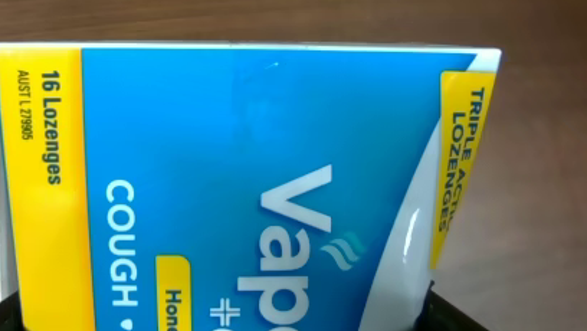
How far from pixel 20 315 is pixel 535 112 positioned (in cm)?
44.3

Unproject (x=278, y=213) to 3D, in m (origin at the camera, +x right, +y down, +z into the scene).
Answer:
(-0.003, 0.007, 0.073)

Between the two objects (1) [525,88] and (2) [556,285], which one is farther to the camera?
(1) [525,88]

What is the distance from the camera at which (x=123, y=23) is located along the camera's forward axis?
31.9 centimetres

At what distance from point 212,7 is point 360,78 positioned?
0.304 meters

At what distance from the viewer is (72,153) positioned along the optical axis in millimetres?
65

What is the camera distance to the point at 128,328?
7.4cm

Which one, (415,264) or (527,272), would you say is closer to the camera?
(415,264)

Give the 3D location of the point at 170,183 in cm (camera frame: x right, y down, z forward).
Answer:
(-1.9, 0.3, 6.9)

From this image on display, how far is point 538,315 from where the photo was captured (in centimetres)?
38.1

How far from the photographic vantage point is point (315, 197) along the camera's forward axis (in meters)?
0.074

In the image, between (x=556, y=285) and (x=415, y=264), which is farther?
(x=556, y=285)

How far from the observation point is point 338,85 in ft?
0.232

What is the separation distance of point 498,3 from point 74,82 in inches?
18.37

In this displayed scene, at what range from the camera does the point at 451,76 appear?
0.245ft

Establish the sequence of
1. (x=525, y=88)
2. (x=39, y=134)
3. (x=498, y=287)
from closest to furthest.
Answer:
(x=39, y=134), (x=498, y=287), (x=525, y=88)

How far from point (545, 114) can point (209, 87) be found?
435 millimetres

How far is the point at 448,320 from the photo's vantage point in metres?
0.080

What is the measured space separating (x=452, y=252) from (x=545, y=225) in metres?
0.093

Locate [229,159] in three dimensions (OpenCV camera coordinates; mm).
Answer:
(-10, -1, 70)

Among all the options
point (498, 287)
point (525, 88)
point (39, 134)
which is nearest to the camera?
point (39, 134)

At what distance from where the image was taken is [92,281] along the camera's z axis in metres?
0.071
